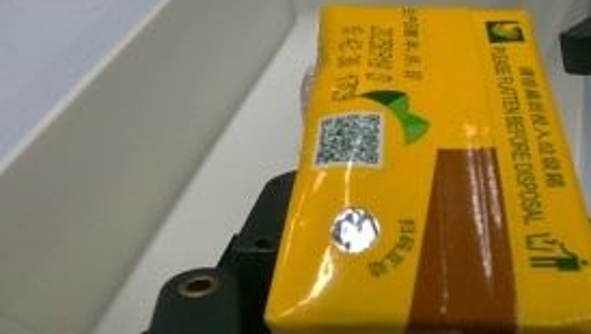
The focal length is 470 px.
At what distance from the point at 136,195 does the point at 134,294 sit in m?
0.046

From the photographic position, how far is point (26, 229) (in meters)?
0.182

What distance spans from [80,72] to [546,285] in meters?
0.335

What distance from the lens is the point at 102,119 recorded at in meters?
0.204

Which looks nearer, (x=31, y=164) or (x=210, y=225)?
(x=31, y=164)

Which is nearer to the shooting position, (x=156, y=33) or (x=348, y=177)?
(x=348, y=177)

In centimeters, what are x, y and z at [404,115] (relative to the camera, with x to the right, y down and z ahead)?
(1.5, -0.7, 6.5)

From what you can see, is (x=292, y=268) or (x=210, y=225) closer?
(x=292, y=268)

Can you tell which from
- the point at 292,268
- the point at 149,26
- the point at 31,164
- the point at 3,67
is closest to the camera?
the point at 292,268

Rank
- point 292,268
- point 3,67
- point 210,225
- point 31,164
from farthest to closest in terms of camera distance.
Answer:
point 3,67 → point 210,225 → point 31,164 → point 292,268

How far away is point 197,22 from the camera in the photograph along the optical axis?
0.813ft

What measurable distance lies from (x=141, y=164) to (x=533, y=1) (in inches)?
9.40

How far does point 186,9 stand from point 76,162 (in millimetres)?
93

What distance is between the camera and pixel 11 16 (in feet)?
1.237

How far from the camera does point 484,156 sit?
0.194ft

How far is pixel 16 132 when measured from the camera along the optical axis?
0.299 metres

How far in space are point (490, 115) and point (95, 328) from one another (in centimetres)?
20.7

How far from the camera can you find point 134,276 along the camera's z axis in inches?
9.08

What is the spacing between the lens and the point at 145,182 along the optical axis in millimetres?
232

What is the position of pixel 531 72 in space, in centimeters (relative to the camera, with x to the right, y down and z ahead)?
(3.6, -1.5, 6.8)

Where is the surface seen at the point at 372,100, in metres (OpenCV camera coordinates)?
(0.011, -0.010, 0.068)

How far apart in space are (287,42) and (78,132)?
169mm

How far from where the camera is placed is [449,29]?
0.247 ft
